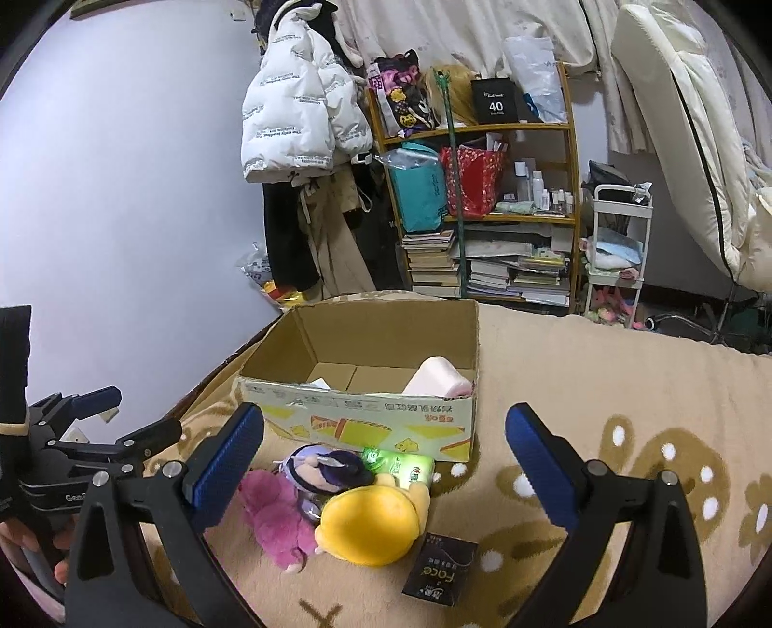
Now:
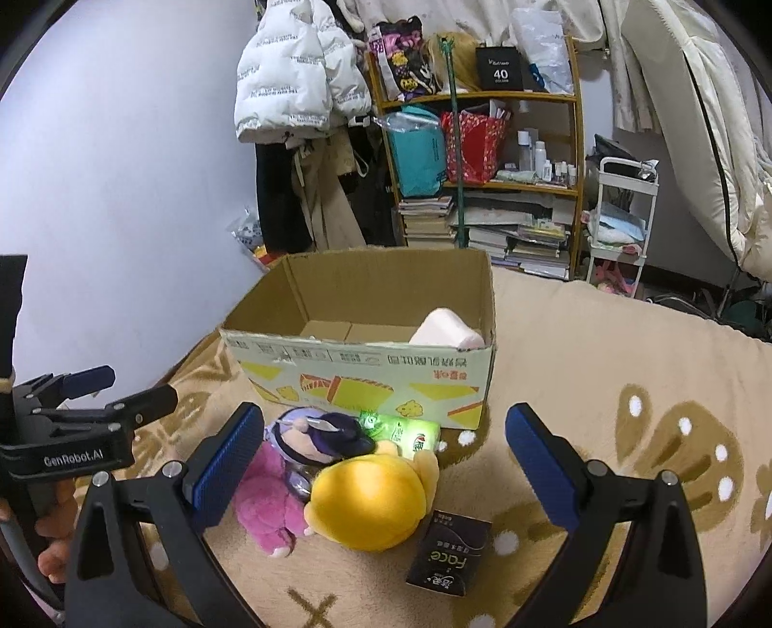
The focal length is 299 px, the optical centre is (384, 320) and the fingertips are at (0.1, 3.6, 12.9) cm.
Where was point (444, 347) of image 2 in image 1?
[431, 397]
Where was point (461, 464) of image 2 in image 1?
[452, 493]
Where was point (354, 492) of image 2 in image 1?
[358, 516]
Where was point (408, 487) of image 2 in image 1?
[404, 512]
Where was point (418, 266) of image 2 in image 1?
[414, 317]
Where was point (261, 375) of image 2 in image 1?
[276, 415]
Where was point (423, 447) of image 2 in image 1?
[418, 478]
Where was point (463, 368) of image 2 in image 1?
[450, 413]
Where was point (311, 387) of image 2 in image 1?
[321, 427]
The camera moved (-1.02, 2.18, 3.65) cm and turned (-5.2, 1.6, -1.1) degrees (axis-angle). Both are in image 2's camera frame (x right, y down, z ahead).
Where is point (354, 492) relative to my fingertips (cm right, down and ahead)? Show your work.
In image 1: (358, 516)
Lens distortion: too large to triangulate
Depth ≈ 17.8 cm
Right of the camera ≈ -2.1 cm
Down from the camera ≈ 11.7 cm
Offset = (right, down, depth) − fingertips = (-2.1, 11.7, 17.8) − (0.1, 3.6, 12.9) = (-2.2, 8.1, 4.9) cm
Between the fingers? no
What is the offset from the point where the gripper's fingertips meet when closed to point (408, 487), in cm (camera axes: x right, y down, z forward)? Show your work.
In image 1: (404, 512)
Lens distortion: too large to triangulate
Depth ≈ 18.0 cm
Right of the camera ≈ 1.6 cm
Down from the camera ≈ 11.3 cm
Offset = (right, down, depth) − fingertips = (1.6, 11.3, 18.0) − (0.1, 3.6, 12.9) = (1.5, 7.7, 5.1) cm
Between the fingers? no
